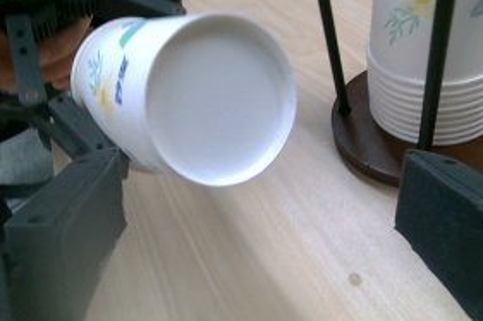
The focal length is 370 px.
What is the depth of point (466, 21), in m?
0.156
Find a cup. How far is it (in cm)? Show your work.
Pixel: (183, 86)
Opposite edges: (183, 16), (183, 175)
Size in pixels = 175 - 16 = 159 px
True size: about 4.5 cm
Depth = focal length * true size / size in pixels = 370 * 4.5 / 159 = 10.5 cm
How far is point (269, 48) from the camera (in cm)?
11.7
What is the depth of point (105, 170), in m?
0.084
